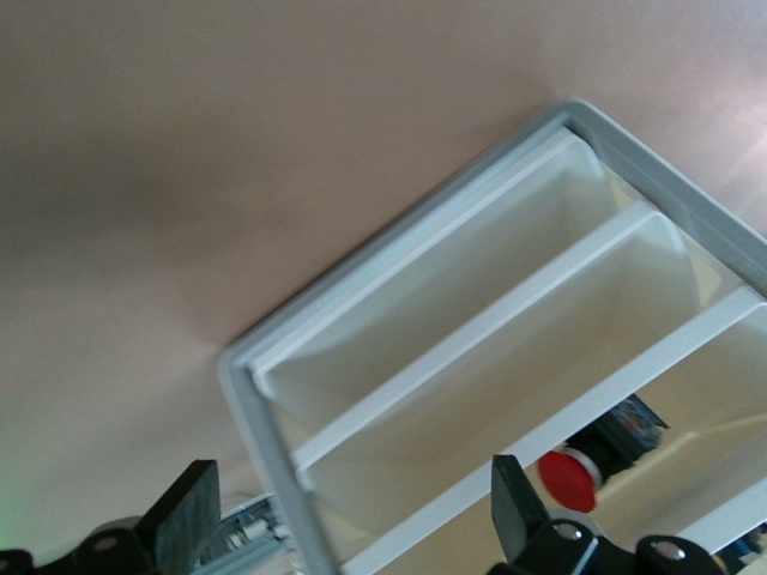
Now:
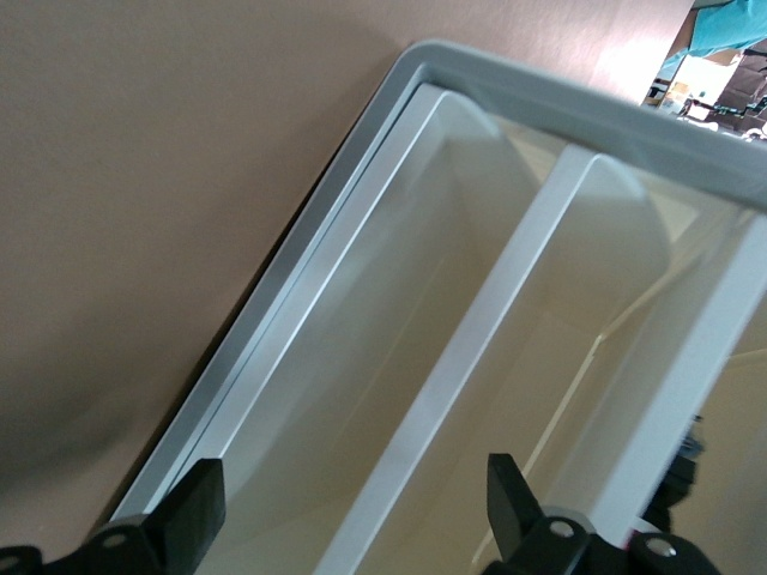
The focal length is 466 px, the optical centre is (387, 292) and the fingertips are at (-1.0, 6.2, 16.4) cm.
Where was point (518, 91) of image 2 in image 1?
[622, 153]
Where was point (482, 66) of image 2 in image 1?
[605, 128]
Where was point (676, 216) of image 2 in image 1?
[705, 276]
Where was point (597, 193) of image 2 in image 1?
[650, 237]
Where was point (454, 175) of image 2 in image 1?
[565, 194]
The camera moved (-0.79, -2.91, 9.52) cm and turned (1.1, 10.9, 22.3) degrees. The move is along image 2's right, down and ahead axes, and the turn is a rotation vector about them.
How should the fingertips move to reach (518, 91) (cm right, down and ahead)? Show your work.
Match in image 1: (622, 153)
Lens distortion: small
With the camera's turn undone = (622, 153) rotated by (-1.1, -10.9, -22.3) degrees = (458, 114)
Parallax in x = 458 − 518 = -60 px
Pixels from centre = 458 − 387 = 71 px
Depth = (focal length × move right − pixels from centre × move ahead) / parallax = (466 × (-0.79) − 71 × 9.52) / (-60) = (-368.14 − 675.92) / (-60) = -1044.06 / (-60) = 17.4 cm
Right of the camera = (x − centre x) × depth / focal length = (518 − 387) × 17.4 / 466 = 4.9 cm
Down from the camera = (y − centre y) × depth / focal length = (91 − 292) × 17.4 / 466 = -7.5 cm
Offset = (right, down, depth) − fingertips = (4.9, -7.5, 17.4) − (-1.0, 6.2, 16.4) = (5.9, -13.7, 1.0) cm
Between the fingers? no
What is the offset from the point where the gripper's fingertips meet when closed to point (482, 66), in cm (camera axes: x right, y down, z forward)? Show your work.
Match in image 1: (605, 128)
Lens distortion: small
With the camera's turn undone = (605, 128) rotated by (-1.1, -10.9, -22.3) degrees = (435, 97)
Parallax in x = 435 − 482 = -47 px
Pixels from centre = 435 − 387 = 48 px
Depth = (focal length × move right − pixels from centre × move ahead) / parallax = (466 × (-0.79) − 48 × 9.52) / (-47) = (-368.14 − 456.96) / (-47) = -825.1 / (-47) = 17.6 cm
Right of the camera = (x − centre x) × depth / focal length = (482 − 387) × 17.6 / 466 = 3.6 cm
Down from the camera = (y − centre y) × depth / focal length = (66 − 292) × 17.6 / 466 = -8.5 cm
Offset = (right, down, depth) − fingertips = (3.6, -8.5, 17.6) − (-1.0, 6.2, 16.4) = (4.6, -14.7, 1.2) cm
Between the fingers? no
